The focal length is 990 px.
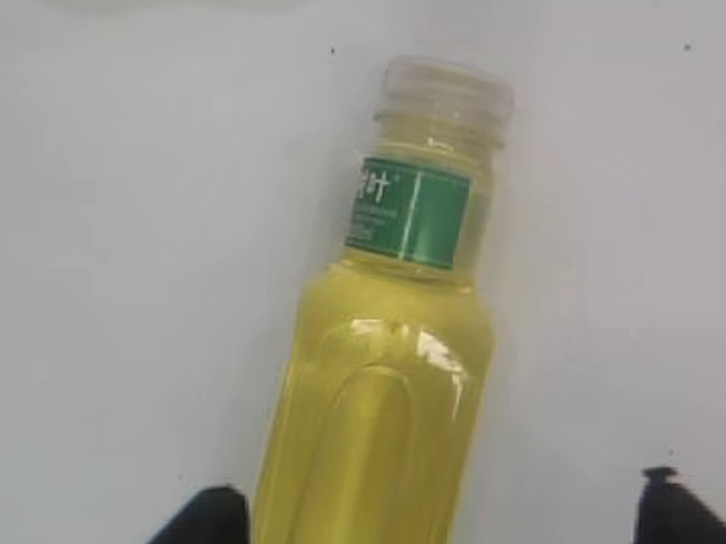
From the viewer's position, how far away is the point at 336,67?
32.9cm

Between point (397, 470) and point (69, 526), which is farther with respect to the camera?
point (69, 526)

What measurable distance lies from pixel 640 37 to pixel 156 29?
15.8 cm

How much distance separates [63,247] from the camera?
334mm

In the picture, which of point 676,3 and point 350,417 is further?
point 676,3

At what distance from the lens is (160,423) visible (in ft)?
1.100

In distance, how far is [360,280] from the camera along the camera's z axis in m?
0.283

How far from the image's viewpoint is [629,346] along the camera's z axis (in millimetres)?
330

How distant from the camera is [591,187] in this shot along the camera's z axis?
1.076 feet

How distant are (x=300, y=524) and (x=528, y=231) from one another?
12.2 centimetres

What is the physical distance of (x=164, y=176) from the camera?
1.090ft

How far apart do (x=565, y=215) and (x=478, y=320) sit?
60 mm

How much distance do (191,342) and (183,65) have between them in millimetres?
91

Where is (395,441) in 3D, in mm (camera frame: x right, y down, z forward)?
(9, 48, 281)

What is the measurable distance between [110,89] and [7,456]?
0.125m

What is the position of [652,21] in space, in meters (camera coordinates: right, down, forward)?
(0.095, -0.082, 0.325)

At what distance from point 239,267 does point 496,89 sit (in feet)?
0.339

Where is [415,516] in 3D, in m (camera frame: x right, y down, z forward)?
(0.015, 0.071, 0.285)

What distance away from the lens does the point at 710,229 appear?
0.327m

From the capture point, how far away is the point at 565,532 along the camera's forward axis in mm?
333
